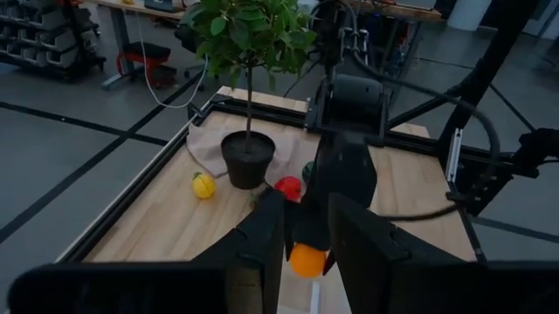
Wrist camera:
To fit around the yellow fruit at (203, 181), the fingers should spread 5.0cm.
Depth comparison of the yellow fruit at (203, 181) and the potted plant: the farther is the yellow fruit.
